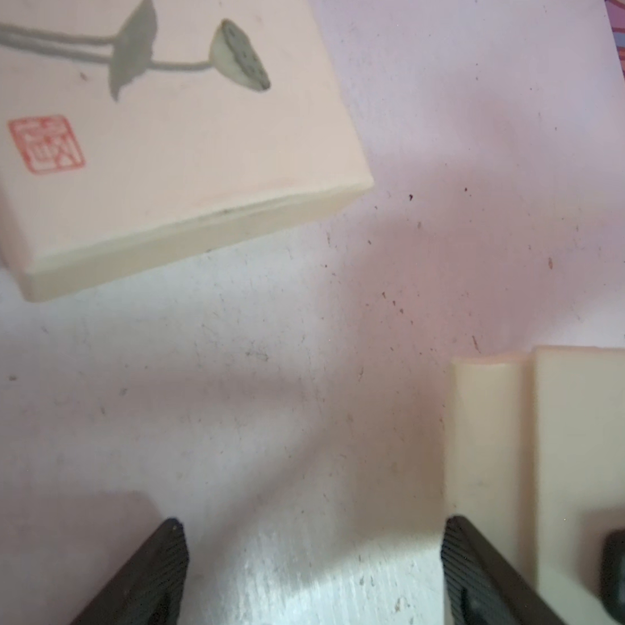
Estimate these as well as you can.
<question>So is the lift-off lid box near (564, 439) left of the fingers, or right of them?</question>
<answer>Pretty sure it's right.</answer>
<question>In the tool frame, what's the up-or-down component of the offset to the lift-off lid box near (564, 439) from the tool axis? Measure in millimeters.</question>
<answer>Move 28 millimetres up.</answer>
